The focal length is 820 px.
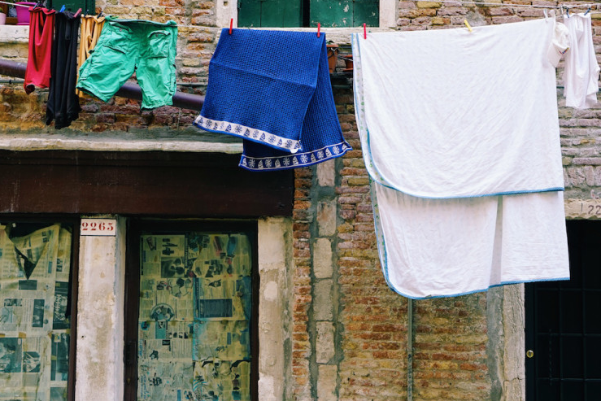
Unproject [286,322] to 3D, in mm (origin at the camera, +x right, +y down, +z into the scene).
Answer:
(-92, 845, 5759)

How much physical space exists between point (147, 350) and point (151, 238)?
0.81 meters

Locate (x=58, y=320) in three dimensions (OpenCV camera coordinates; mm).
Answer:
(-1727, 859, 6016)

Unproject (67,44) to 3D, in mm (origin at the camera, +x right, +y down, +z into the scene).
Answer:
(-1467, -990, 5230)

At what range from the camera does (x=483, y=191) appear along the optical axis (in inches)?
192

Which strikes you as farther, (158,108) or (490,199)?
(158,108)

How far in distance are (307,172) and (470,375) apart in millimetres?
1780

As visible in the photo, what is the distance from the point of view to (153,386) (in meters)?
6.02

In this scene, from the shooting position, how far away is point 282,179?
5.71m

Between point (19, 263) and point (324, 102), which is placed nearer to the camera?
point (324, 102)

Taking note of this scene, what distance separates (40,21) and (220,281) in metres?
2.18

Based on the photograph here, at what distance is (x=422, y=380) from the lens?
5.59 meters

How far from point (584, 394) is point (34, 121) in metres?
4.37

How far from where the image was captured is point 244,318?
601 centimetres

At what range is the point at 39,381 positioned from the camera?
6.00 metres

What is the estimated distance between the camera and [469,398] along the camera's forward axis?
556 centimetres

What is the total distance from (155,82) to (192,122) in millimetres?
655

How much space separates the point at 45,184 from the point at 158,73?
125 centimetres

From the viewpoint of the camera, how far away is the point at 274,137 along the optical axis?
4990mm

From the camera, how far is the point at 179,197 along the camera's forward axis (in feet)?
18.8

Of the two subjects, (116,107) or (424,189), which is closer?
(424,189)
